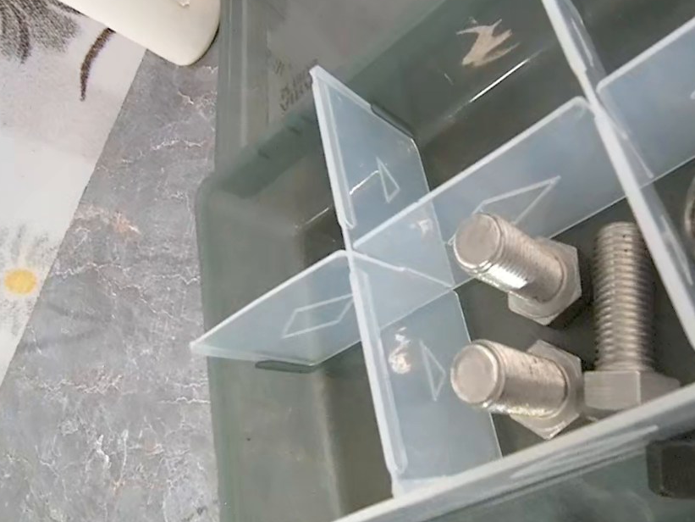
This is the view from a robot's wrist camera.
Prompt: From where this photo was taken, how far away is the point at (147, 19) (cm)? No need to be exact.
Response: I'd estimate 34 cm.

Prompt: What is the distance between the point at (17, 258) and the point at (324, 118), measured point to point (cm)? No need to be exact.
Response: About 38 cm, straight-line.

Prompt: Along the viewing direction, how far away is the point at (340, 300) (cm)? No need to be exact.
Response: It's about 19 cm away.

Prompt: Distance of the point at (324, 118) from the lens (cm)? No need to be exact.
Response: Roughly 18 cm from the viewpoint.

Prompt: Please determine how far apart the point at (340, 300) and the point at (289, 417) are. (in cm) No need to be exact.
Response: About 5 cm.

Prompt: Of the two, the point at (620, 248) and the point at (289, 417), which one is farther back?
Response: Looks like the point at (289, 417).

